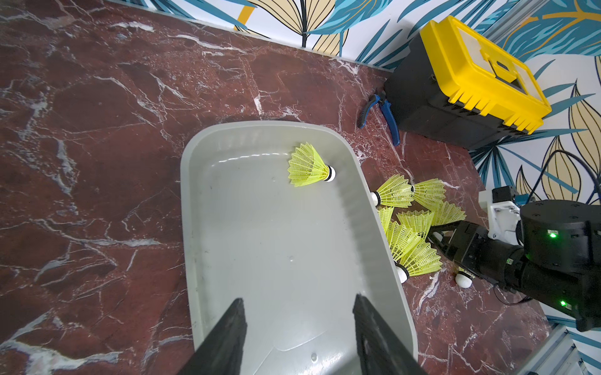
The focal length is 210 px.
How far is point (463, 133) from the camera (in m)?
0.549
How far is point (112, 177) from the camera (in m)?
0.255
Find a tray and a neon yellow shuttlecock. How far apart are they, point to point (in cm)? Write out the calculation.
Tray: pixel (285, 246), depth ≈ 30.9 cm
Neon yellow shuttlecock: pixel (428, 190), depth ≈ 43.0 cm
Gap in the image plane ≈ 29.6 cm
Depth gap = 43.0 - 30.9 = 12.1 cm
Distance = √(gap in the image plane² + depth gap²) = √(29.6² + 12.1²) = 32.0 cm
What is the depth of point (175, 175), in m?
0.284
